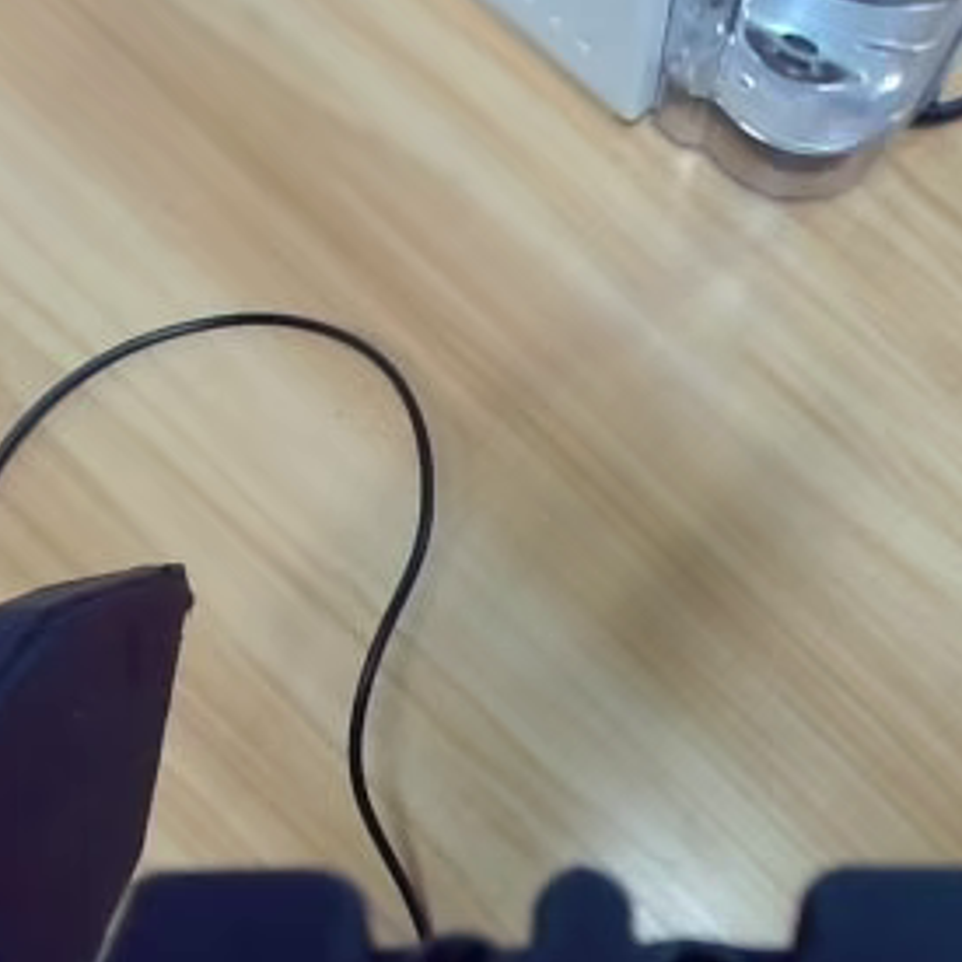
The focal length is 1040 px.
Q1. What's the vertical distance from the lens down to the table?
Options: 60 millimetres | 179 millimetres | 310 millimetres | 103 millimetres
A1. 310 millimetres

